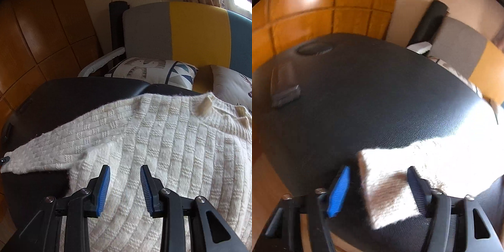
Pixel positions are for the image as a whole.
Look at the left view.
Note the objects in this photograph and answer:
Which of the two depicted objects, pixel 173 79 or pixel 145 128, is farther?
pixel 173 79

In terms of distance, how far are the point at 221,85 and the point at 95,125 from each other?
0.582 metres

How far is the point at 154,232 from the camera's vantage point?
0.316 ft

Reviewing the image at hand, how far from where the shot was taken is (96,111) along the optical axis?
0.822 ft

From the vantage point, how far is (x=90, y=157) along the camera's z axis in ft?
0.533

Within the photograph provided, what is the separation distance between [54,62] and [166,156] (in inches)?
46.46

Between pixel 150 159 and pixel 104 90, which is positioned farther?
pixel 104 90

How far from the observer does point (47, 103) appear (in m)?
0.448

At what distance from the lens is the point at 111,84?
1.261 ft

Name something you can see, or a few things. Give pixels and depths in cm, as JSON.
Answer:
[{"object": "black leather table", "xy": [52, 100], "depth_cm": 44.1}, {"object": "cream knitted sweater", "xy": [176, 147], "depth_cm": 16.5}]

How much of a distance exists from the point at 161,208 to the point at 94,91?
38.2 cm

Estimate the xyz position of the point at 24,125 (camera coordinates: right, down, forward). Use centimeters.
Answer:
(-45.1, -1.3, 39.8)

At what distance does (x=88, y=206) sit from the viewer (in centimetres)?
6.1

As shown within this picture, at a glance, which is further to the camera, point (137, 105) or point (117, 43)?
point (117, 43)

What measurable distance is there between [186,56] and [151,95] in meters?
0.626

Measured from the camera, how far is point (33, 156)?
0.228 m

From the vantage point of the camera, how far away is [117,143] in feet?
0.620

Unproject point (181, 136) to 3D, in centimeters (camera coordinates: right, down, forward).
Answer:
(8.7, 1.5, 17.7)
